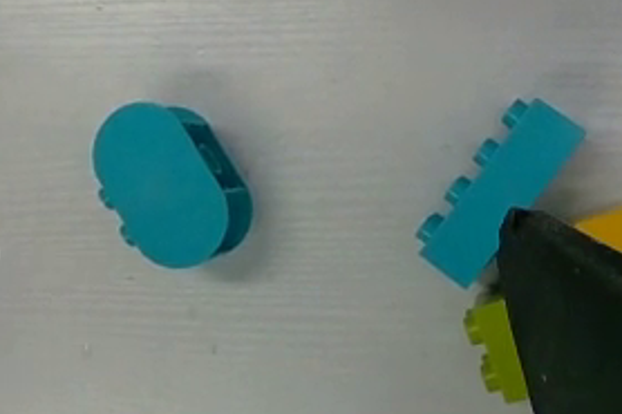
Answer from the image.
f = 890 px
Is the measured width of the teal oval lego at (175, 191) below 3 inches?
Yes
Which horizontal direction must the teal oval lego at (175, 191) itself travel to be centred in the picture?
Right
